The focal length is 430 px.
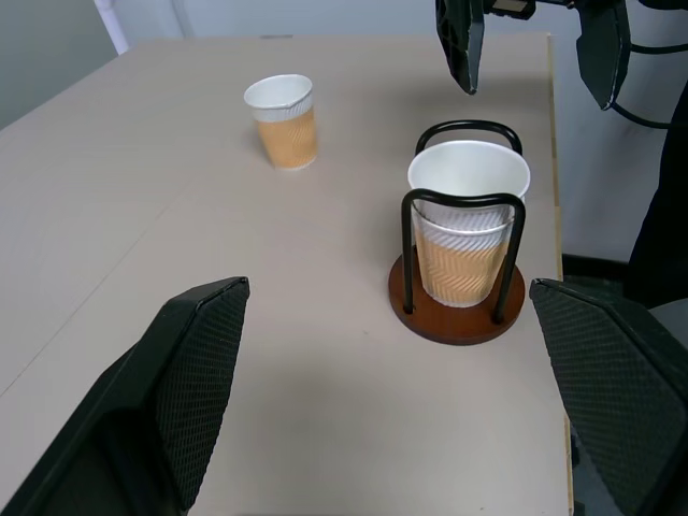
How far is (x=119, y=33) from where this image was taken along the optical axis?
0.973 metres

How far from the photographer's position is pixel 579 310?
0.273 ft

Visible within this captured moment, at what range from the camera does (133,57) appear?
819 millimetres

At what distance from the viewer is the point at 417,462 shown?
24.9cm

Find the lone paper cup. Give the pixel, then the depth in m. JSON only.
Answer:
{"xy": [282, 120], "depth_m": 0.422}

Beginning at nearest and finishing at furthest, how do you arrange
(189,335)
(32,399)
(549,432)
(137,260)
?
(189,335) < (549,432) < (32,399) < (137,260)

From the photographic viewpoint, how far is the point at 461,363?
0.290m

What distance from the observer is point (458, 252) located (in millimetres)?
257

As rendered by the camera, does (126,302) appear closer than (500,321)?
No

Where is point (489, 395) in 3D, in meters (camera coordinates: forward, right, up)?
(0.272, 0.093, -0.088)

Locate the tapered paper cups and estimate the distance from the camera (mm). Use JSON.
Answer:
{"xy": [468, 220], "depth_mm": 240}

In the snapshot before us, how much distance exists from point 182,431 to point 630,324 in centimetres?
7.6

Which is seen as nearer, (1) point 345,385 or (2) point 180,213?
(1) point 345,385

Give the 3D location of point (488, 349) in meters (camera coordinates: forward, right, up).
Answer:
(0.295, 0.100, -0.063)

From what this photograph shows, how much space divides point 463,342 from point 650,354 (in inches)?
9.21

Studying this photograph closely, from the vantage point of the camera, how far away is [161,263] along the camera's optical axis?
0.395 meters

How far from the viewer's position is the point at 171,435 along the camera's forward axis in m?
0.065

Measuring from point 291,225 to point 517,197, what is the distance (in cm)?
23.1

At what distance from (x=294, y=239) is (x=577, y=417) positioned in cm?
32.8
